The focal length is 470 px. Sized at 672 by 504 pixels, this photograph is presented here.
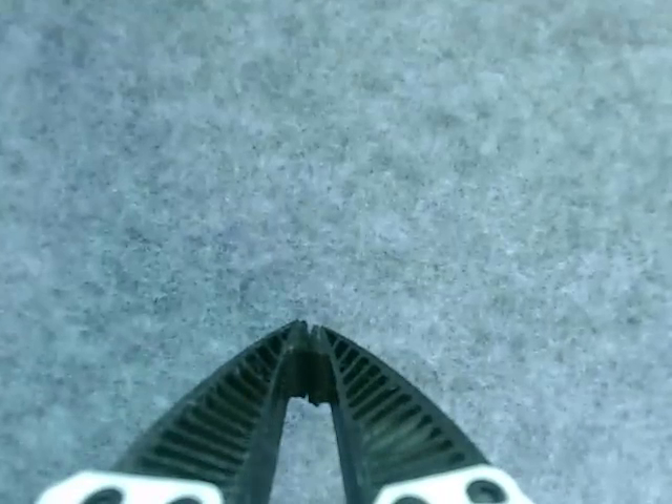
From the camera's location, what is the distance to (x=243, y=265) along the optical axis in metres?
0.137

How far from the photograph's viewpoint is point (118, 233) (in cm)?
13.7

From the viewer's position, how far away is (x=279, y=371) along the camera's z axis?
10.3cm

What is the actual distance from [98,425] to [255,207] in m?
0.074

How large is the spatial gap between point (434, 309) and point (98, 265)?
97mm

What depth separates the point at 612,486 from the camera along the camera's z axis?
0.130 m

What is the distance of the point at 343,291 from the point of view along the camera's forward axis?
13.6 cm

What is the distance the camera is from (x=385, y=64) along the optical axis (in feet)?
0.478

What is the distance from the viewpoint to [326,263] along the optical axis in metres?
0.137

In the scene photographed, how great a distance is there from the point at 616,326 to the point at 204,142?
5.21 inches

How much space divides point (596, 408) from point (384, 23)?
0.425 feet

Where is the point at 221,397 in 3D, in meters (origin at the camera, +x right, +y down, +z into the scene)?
(-0.025, 0.029, 0.095)

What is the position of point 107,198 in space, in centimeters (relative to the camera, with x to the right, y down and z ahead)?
(-7.0, -1.6, 13.8)

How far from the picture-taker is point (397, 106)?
14.4 cm

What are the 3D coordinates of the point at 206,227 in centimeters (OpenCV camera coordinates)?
(-4.1, -0.7, 13.8)

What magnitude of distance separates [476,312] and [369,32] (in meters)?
0.091

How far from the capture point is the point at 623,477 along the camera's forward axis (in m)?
0.131

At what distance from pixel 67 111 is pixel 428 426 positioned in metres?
0.134
